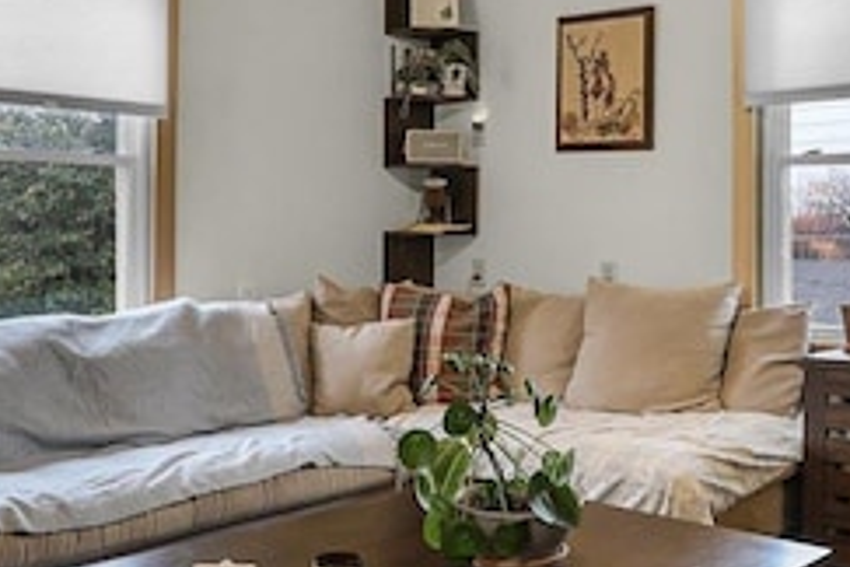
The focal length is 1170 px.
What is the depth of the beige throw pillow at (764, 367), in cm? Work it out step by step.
Edge pixels: (766, 306), (766, 414)
Real span ~ 36.5 cm
Apparent span = 414 - 306 = 108 px
Depth = focal length * real span / apparent span = 1170 * 36.5 / 108 = 395.4 cm
